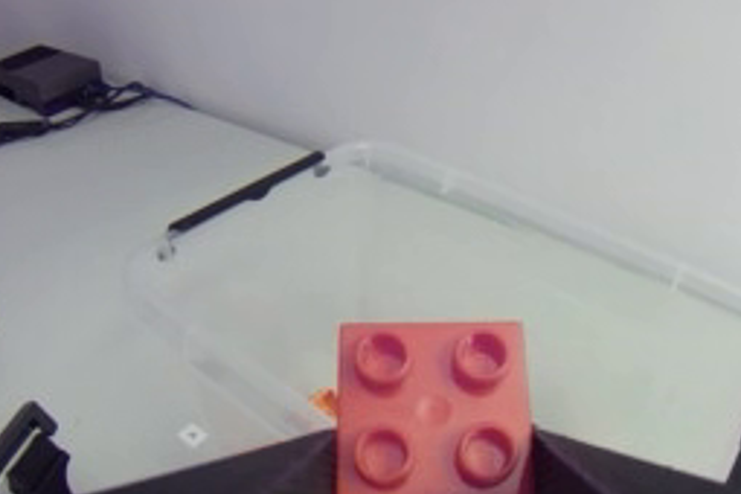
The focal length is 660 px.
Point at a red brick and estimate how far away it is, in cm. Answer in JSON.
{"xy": [434, 411], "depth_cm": 9.8}
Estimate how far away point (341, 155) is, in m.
0.384
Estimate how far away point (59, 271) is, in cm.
56.4
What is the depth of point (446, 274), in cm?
39.8
